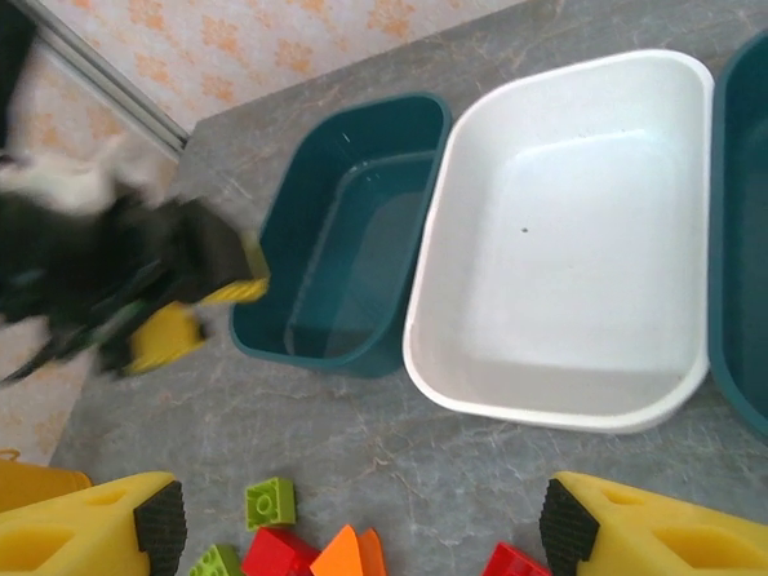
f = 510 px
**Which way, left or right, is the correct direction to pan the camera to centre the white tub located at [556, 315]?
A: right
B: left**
A

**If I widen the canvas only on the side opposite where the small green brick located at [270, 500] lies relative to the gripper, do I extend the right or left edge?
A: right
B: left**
A

